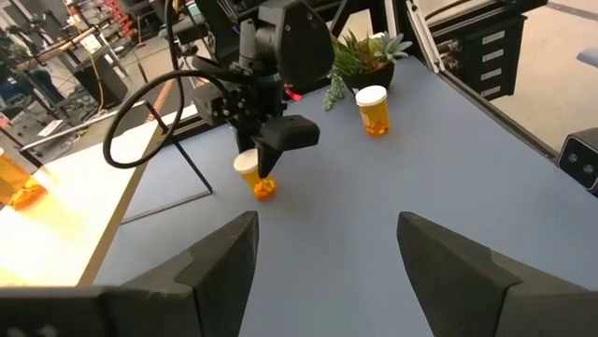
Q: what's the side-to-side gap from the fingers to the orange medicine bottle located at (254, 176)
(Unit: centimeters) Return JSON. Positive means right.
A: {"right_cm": -7.8}
